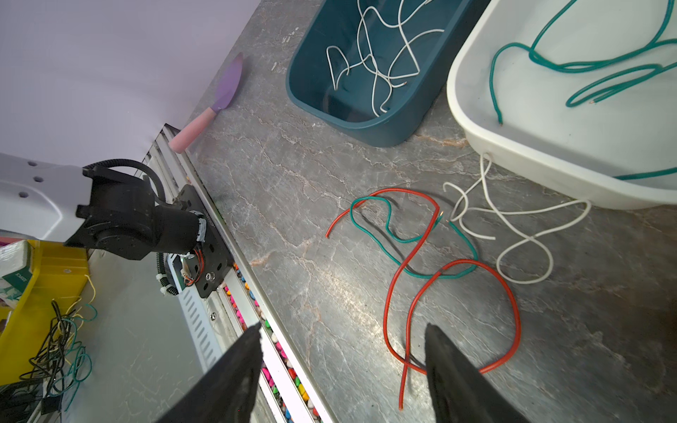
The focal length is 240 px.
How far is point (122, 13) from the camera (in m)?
0.416
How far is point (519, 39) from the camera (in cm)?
21.5
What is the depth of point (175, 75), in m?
0.507
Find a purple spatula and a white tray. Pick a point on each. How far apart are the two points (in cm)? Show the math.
Purple spatula: at (229, 83), depth ≈ 44.6 cm
White tray: at (567, 147), depth ≈ 18.5 cm
Difference in the image plane ≈ 42.5 cm
Depth difference = 44.6 - 18.5 = 26.1 cm
Total distance = √(difference in the image plane² + depth difference²) = √(42.5² + 26.1²) = 49.9 cm
